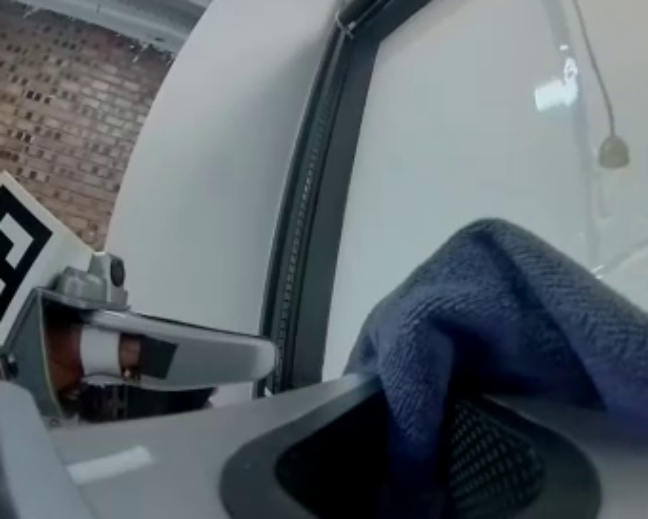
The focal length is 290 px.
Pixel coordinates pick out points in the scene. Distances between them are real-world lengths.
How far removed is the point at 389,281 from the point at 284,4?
686 millimetres

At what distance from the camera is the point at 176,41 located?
159.2 centimetres

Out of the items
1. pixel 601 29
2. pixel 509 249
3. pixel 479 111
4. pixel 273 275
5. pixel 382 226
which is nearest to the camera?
pixel 509 249

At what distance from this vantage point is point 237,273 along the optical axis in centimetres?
53.5

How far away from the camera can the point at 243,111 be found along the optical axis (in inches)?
21.20

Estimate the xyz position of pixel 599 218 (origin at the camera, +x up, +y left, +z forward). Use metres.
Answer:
(0.029, -0.203, 0.149)

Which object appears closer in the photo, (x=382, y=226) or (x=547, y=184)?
(x=547, y=184)

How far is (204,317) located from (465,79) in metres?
0.547

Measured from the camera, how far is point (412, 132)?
38.3 cm

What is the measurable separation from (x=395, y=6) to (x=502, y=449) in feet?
2.146

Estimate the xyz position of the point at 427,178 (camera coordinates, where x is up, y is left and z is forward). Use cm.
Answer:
(10.4, -12.8, 33.8)

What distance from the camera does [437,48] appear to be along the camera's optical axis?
36.4cm

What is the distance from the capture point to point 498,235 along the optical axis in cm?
7.8

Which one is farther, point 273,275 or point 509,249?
point 273,275

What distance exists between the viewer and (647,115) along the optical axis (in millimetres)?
112

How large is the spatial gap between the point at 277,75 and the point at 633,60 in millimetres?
616

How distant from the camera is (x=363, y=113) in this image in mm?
536

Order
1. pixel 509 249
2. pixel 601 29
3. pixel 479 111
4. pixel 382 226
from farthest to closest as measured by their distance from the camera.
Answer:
pixel 382 226
pixel 479 111
pixel 601 29
pixel 509 249

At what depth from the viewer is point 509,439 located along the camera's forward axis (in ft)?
0.188

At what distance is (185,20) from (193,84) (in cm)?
179.3

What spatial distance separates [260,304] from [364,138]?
36.1 centimetres

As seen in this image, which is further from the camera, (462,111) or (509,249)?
(462,111)

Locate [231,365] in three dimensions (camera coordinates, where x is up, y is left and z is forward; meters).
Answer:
(-0.059, 0.054, 0.165)
